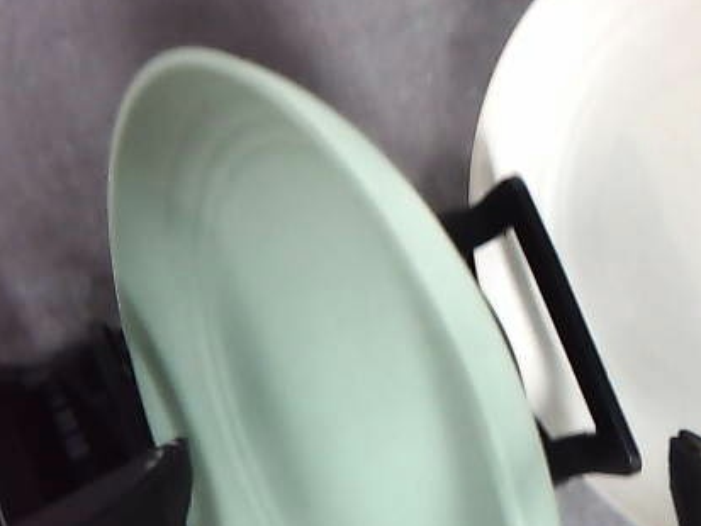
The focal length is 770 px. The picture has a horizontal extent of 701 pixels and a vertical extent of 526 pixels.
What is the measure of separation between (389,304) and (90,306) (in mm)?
185

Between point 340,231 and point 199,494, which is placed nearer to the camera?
point 340,231

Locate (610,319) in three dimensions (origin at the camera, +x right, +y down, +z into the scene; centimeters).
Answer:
(9.6, 2.1, 27.7)

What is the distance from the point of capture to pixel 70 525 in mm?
100

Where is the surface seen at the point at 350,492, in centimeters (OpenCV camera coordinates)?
(0.0, 6.5, 21.6)

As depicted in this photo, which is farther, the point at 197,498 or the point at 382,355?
the point at 197,498

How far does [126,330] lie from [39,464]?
2.28 inches

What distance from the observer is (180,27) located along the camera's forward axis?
0.346 m

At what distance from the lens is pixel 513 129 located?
280mm

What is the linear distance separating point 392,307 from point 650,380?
14.7cm

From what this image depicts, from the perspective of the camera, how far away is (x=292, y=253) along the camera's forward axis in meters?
0.195

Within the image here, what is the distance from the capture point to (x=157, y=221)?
0.781 feet

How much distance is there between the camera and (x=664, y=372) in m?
0.265

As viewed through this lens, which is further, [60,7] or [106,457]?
[60,7]

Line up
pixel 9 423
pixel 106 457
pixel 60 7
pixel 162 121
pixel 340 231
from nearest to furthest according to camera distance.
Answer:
pixel 340 231
pixel 162 121
pixel 9 423
pixel 106 457
pixel 60 7

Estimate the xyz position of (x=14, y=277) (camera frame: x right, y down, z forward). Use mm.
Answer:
(-129, 6, 316)

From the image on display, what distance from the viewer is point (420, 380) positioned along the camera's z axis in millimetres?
169

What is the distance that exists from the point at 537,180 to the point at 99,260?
17.5cm

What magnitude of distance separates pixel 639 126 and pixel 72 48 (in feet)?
0.758

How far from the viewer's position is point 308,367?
21.2 centimetres

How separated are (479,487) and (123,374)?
6.66 inches

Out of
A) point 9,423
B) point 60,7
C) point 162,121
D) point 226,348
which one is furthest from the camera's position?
point 60,7

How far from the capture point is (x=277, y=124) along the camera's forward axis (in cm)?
16.4
